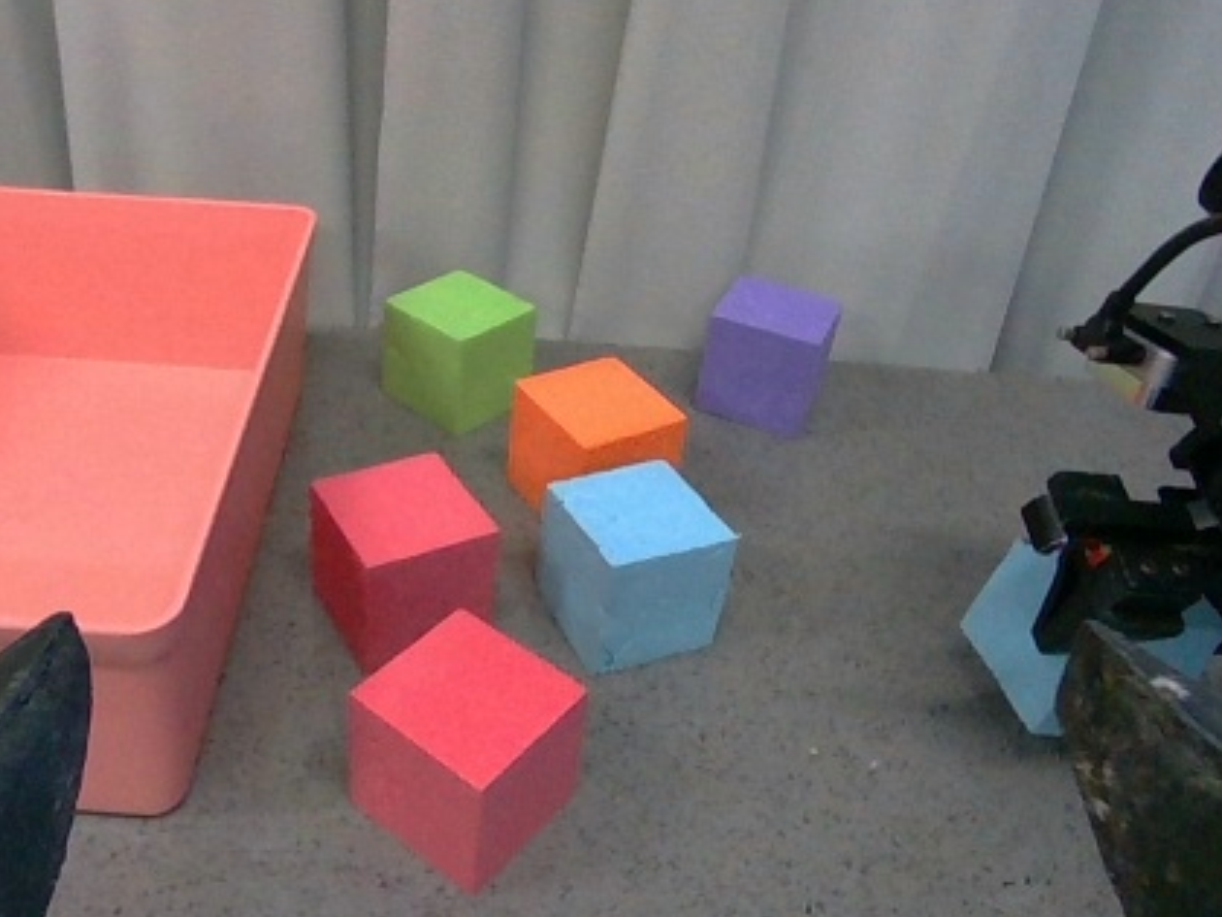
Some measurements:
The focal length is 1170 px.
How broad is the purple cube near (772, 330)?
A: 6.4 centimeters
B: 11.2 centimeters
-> A
